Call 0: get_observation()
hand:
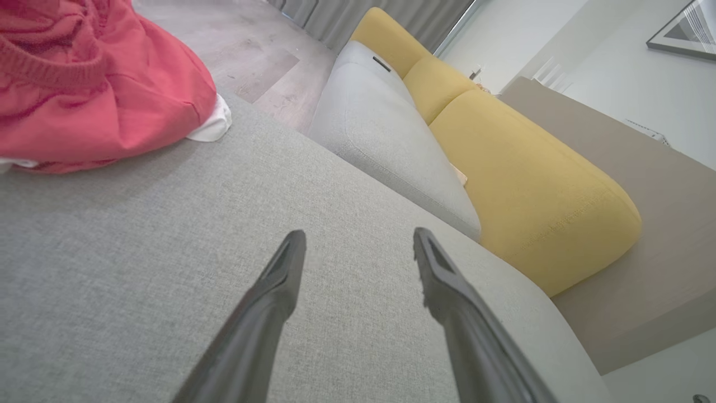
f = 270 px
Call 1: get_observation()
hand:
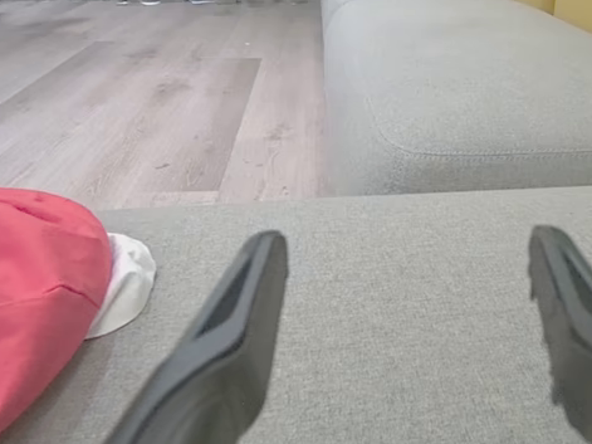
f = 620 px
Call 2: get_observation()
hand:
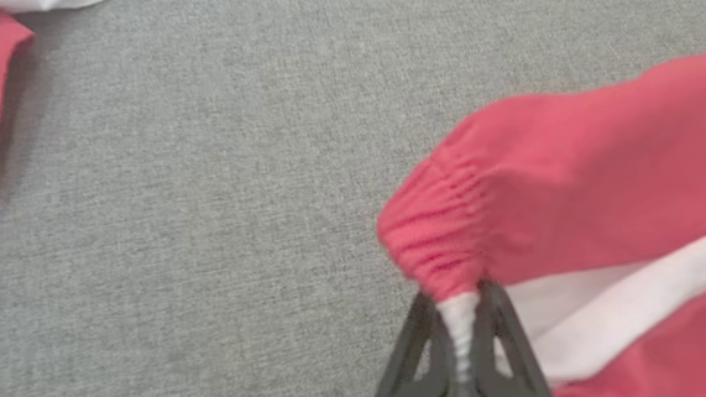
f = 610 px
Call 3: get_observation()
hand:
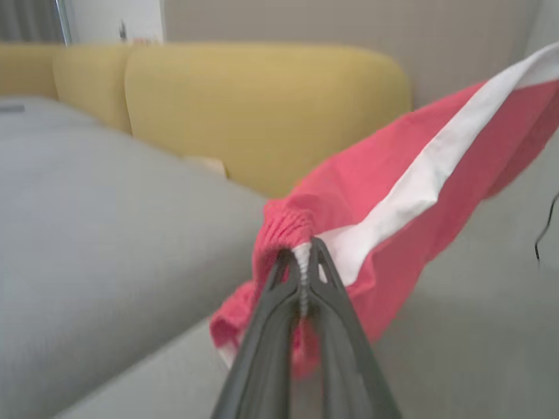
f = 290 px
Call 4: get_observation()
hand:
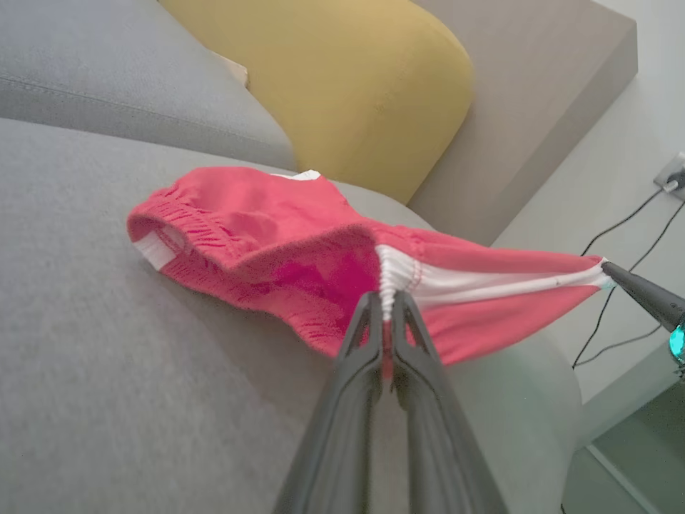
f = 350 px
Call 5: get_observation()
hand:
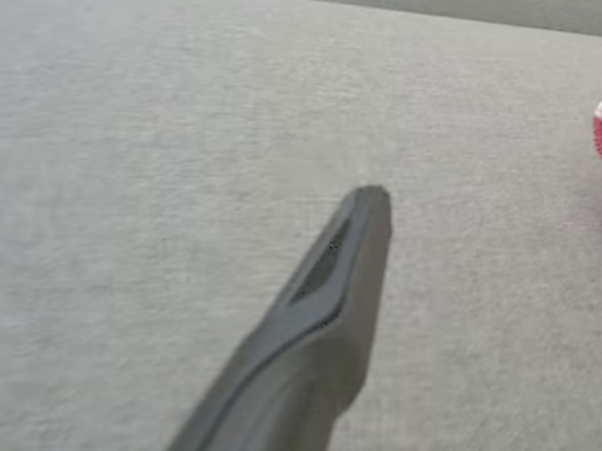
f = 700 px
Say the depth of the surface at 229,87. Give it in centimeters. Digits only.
29
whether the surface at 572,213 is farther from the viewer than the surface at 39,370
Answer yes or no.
Yes
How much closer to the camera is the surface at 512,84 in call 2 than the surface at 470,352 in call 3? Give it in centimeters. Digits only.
4
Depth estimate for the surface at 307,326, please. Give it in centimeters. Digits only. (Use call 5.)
8
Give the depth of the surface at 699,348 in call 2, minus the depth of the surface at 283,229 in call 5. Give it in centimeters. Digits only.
-12
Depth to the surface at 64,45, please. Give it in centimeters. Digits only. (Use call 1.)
277
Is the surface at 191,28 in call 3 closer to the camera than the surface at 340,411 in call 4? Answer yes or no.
No
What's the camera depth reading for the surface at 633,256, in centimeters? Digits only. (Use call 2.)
11
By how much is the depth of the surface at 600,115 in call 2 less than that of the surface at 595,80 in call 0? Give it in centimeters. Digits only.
144
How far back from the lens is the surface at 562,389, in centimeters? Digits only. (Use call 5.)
19
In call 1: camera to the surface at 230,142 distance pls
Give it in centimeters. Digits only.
169
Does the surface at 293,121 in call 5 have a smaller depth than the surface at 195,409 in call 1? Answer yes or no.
No
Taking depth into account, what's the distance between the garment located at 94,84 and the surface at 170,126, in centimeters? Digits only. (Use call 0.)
5
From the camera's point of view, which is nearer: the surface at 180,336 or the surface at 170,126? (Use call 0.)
surface at 180,336
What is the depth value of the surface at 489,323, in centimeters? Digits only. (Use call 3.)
30
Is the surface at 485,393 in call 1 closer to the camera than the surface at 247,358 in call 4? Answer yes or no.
No
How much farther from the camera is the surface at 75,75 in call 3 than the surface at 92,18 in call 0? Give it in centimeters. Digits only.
143
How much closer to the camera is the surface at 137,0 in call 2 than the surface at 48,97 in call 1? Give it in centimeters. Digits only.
183
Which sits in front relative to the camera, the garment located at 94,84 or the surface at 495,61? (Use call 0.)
garment located at 94,84
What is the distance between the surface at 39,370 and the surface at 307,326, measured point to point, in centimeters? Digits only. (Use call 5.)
13
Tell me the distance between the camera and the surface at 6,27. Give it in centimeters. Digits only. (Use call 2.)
22
